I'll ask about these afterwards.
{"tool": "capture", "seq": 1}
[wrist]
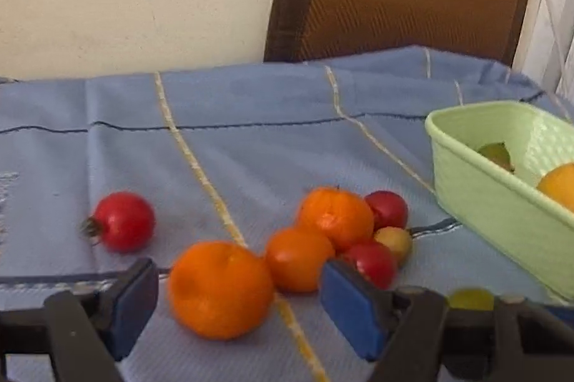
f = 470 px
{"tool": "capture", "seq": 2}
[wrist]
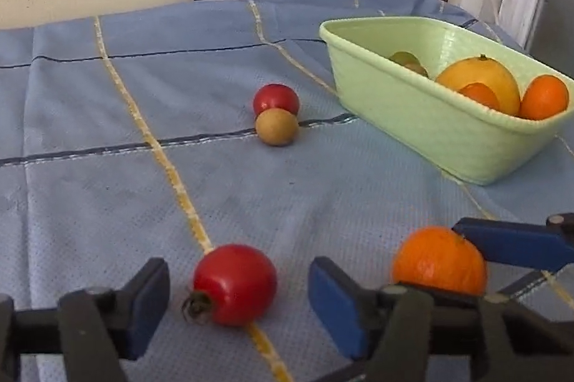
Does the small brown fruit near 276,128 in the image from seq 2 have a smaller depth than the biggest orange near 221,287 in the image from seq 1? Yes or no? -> No
